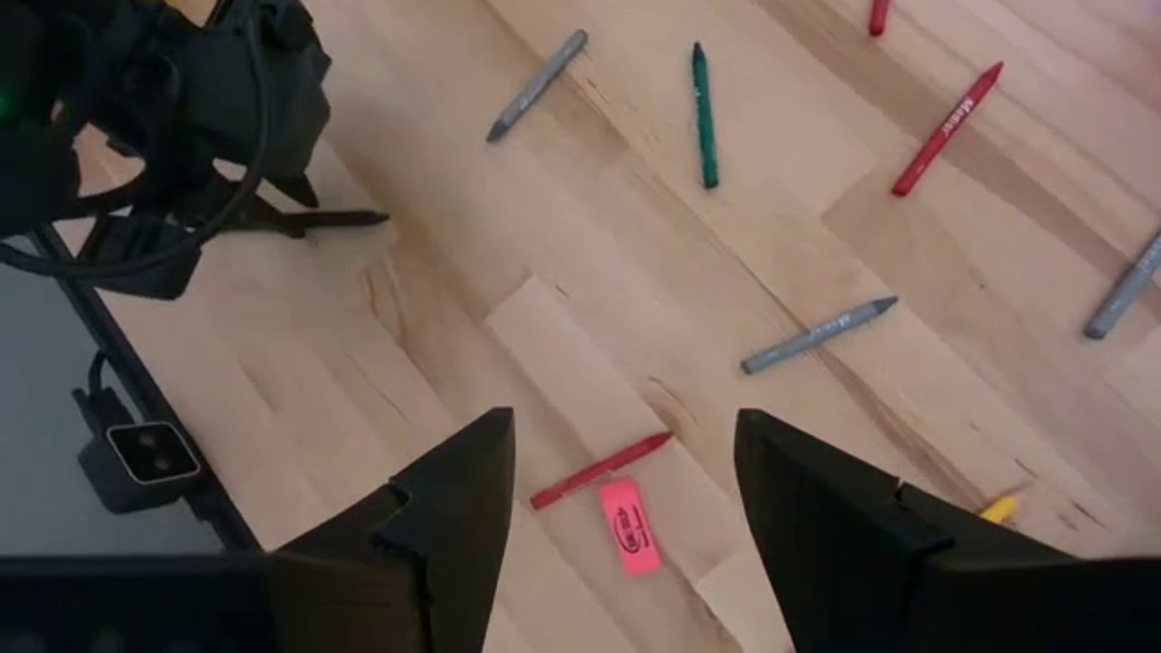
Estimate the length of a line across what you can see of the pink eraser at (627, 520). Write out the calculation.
True size ≈ 5.1 cm
Opposite edges: (613, 479), (645, 572)
Size in the image = √((645 − 613)² + (572 − 479)²) = 98 px
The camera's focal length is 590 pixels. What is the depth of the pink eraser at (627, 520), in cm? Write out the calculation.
Depth = focal length × true size / size in the image = 590 × 5.1 / 98 = 30.7 cm
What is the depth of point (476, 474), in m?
0.077
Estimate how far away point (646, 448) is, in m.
0.324
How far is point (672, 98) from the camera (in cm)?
34.8
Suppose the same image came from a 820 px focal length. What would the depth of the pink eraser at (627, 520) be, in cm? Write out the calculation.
Depth = focal length × true size / size in the image = 820 × 5.1 / 98 = 42.7 cm
